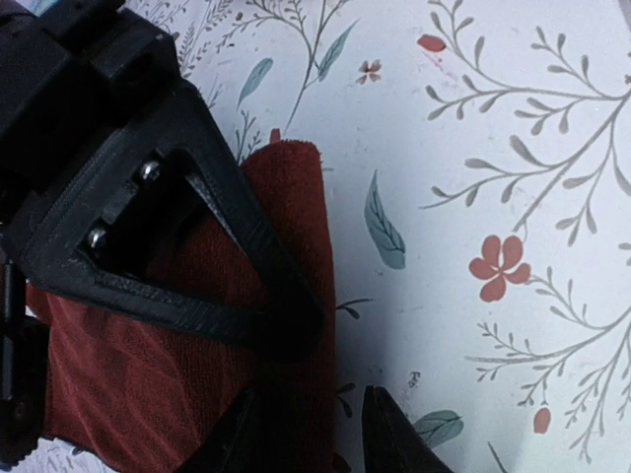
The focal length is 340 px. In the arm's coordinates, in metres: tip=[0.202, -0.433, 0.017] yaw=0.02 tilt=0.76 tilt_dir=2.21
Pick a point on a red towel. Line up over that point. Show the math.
Red towel: at (139, 391)
Where the gripper would land: (318, 398)
Error right in the picture ~ -0.099 m
Error up in the picture ~ -0.020 m (as if seen from straight overhead; perspective puts the point's pixel above the landing spot)
Picture right, in the arm's axes = (cos(yaw), sin(yaw)) = (cos(0.02), sin(0.02)) = (1.000, 0.020)
Picture up, in the arm's axes = (-sin(yaw), cos(yaw)) = (-0.020, 1.000)
Move = error right * picture right + error up * picture up = -0.099 * (1.000, 0.020) + (-0.020) * (-0.020, 1.000) = (-0.099, -0.022) m
New position = tip + move = (0.202, -0.433) + (-0.099, -0.022) = (0.103, -0.455) m
Length of the move = sqrt((-0.099)**2 + (-0.022)**2) = 0.101 m
Lined up before moving (within 0.02 m)? 0.101 >= 0.02, so no
